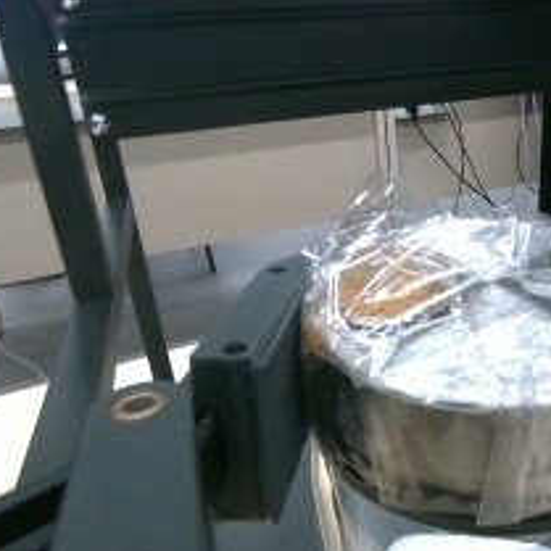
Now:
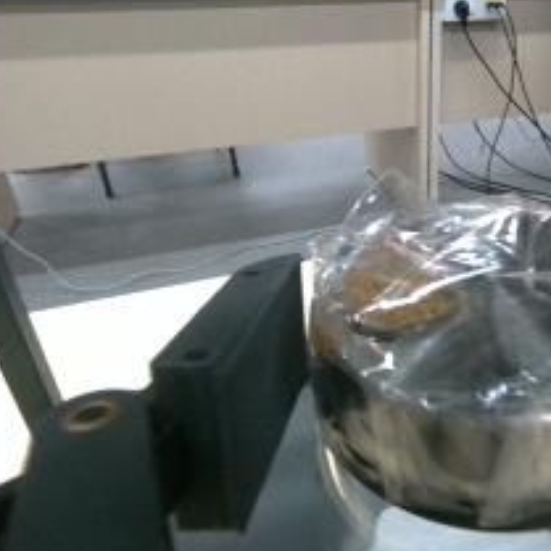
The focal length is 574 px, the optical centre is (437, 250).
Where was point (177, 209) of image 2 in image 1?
[159, 307]
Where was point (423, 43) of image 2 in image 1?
[379, 137]
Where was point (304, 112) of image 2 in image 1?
[277, 206]
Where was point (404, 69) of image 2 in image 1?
[365, 162]
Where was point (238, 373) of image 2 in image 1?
on the gripper
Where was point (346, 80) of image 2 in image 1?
[314, 175]
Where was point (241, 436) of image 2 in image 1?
on the gripper
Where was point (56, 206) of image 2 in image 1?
[39, 316]
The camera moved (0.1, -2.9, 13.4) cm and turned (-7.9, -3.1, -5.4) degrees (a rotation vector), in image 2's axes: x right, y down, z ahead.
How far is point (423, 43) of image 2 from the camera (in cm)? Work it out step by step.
Match in image 1: (379, 137)
Lens distortion: small
Without the rotation = (379, 137) rotated by (7.9, 3.1, 5.4) degrees = (424, 49)
Shift in y = 49 - 43 = 6 px, too small to triangulate
Depth by eye ~ 144.4 cm
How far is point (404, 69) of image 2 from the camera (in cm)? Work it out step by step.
Match in image 1: (365, 162)
Lens distortion: small
Without the rotation = (365, 162) rotated by (7.9, 3.1, 5.4) degrees = (407, 74)
Shift in y = 74 - 69 = 5 px, too small to triangulate
Depth by eye ~ 147.3 cm
